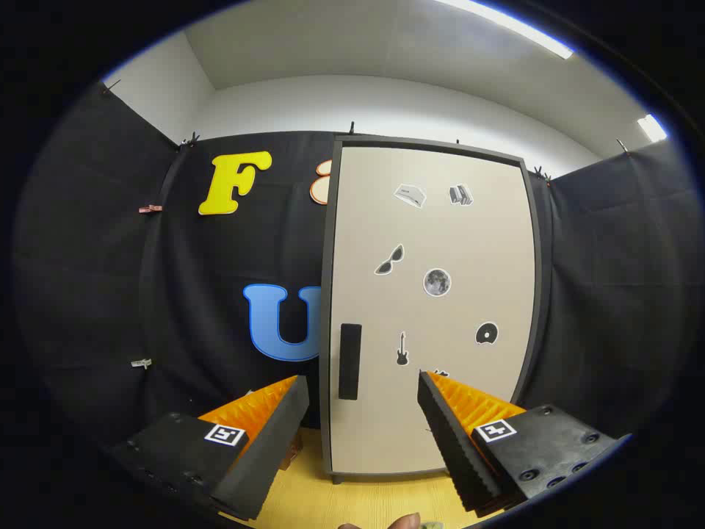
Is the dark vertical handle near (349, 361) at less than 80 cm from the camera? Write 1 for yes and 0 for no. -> 1
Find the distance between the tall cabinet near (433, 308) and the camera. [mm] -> 365
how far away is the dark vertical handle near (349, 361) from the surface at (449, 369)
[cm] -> 17.0
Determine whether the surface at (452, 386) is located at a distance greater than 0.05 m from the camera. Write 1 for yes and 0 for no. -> 1
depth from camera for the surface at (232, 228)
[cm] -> 88.7
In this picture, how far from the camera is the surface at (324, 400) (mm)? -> 360
